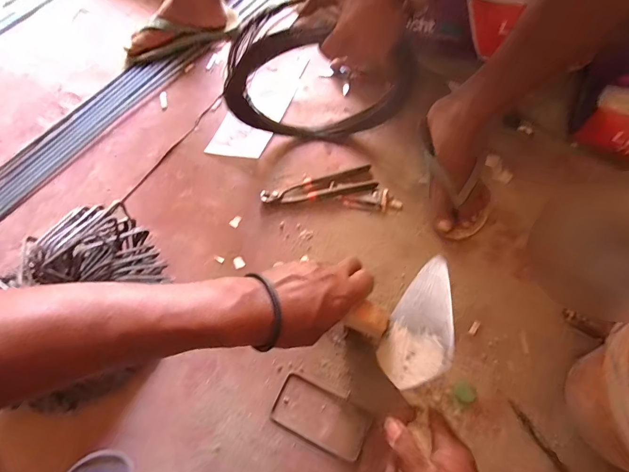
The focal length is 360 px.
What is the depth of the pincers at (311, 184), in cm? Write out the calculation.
Endpoints: (260, 198), (369, 171)
True size ≈ 21.4 cm
Size in the image = √((369 − 260)² + (198 − 171)²) = 112 px
Depth = focal length × true size ÷ size in the image = 360 × 21.4 ÷ 112 = 68.8 cm
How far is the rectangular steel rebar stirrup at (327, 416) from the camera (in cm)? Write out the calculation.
Endpoints: (277, 394), (365, 439)
True size ≈ 14.5 cm
Size in the image = √((365 − 277)² + (439 − 394)²) = 99 px
Depth = focal length × true size ÷ size in the image = 360 × 14.5 ÷ 99 = 52.7 cm
